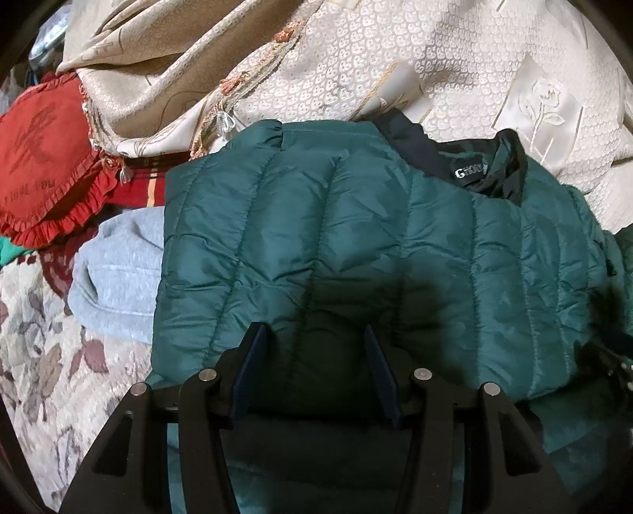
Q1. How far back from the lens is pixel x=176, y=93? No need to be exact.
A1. 20 cm

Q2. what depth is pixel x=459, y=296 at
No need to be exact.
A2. 12 cm

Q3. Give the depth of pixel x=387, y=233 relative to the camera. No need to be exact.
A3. 14 cm

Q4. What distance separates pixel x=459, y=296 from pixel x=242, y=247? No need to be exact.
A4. 13 cm

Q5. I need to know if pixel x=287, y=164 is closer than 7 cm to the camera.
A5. nope

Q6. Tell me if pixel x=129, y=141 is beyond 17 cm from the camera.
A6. yep

